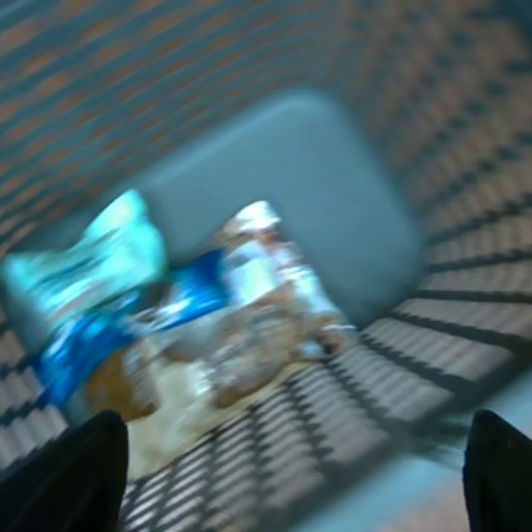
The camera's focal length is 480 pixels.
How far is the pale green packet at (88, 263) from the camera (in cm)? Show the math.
True size ≈ 12.3 cm
Edge pixels: (22, 299), (154, 229)
Apparent size = sqrt((154 - 22)^2 + (299 - 229)^2) = 149 px
Distance from the camera = focal length * true size / apparent size = 480 * 12.3 / 149 = 39.6 cm
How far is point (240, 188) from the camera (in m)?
0.45
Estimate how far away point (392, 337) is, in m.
0.36
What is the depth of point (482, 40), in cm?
25.9
